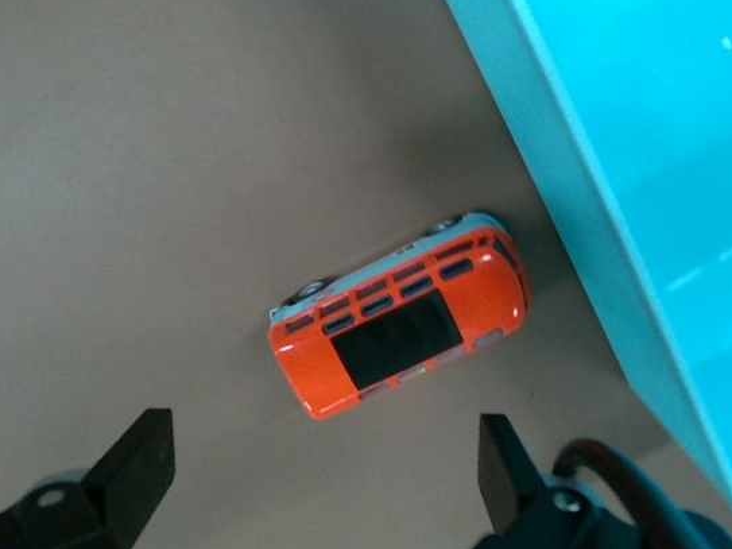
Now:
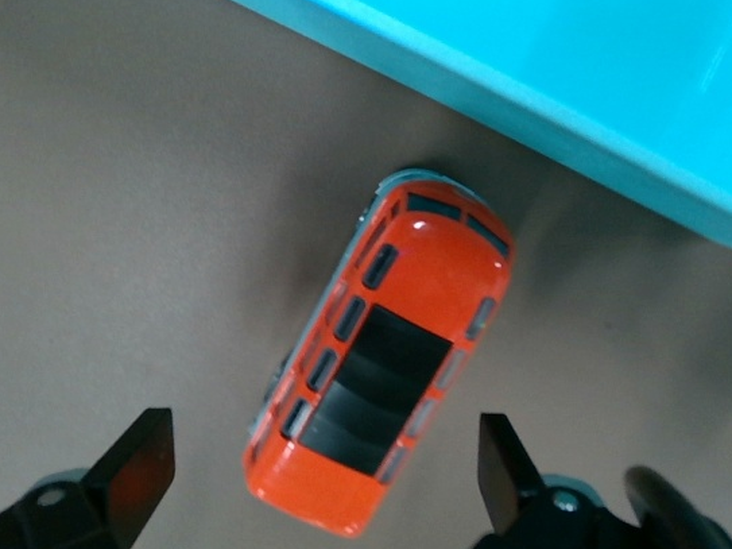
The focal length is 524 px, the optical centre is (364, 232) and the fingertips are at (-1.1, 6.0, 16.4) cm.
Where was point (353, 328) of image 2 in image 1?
[414, 294]
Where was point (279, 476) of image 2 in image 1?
[301, 348]
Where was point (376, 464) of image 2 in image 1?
[368, 383]
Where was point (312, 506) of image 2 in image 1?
[307, 381]
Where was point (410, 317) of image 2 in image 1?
[452, 310]
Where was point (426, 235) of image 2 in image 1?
[493, 268]
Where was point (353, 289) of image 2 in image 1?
[428, 271]
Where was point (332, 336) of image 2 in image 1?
[397, 290]
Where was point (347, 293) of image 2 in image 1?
[421, 270]
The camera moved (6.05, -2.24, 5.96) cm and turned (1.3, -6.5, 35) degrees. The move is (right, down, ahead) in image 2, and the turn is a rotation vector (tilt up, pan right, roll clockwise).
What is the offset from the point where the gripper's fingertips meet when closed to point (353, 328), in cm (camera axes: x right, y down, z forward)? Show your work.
Match in image 1: (414, 294)
Lens distortion: small
With the camera's turn undone = (414, 294) rotated by (-1.3, 6.5, -35) degrees = (502, 248)
Parallax in x = 502 − 353 = 149 px
Pixels from centre = 502 − 364 = 138 px
Depth = (focal length × move right − pixels from centre × move ahead) / parallax = (524 × 6.05 − 138 × 5.96) / 149 = (3170.2 − 822.48) / 149 = 2347.72 / 149 = 15.8 cm
Right of the camera = (x − centre x) × depth / focal length = (353 − 364) × 15.8 / 524 = -0.3 cm
Down from the camera = (y − centre y) × depth / focal length = (328 − 232) × 15.8 / 524 = 2.9 cm
From the fingertips = (right, down, depth) − fingertips = (-0.3, 2.9, 15.8) − (-1.1, 6.0, 16.4) = (0.8, -3.1, -0.6) cm
Is that point where the fingertips would close? no
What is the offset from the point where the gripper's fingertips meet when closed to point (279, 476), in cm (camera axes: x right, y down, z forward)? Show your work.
Match in image 1: (301, 348)
Lens distortion: small
With the camera's turn undone = (301, 348) rotated by (-1.3, 6.5, -35) degrees = (439, 358)
Parallax in x = 439 − 279 = 160 px
Pixels from centre = 439 − 364 = 75 px
Depth = (focal length × move right − pixels from centre × move ahead) / parallax = (524 × 6.05 − 75 × 5.96) / 160 = (3170.2 − 447) / 160 = 2723.2 / 160 = 17.0 cm
Right of the camera = (x − centre x) × depth / focal length = (279 − 364) × 17.0 / 524 = -2.8 cm
Down from the camera = (y − centre y) × depth / focal length = (476 − 232) × 17.0 / 524 = 7.9 cm
From the fingertips = (right, down, depth) − fingertips = (-2.8, 7.9, 17.0) − (-1.1, 6.0, 16.4) = (-1.7, 1.9, 0.6) cm
Is that point where the fingertips would close? no
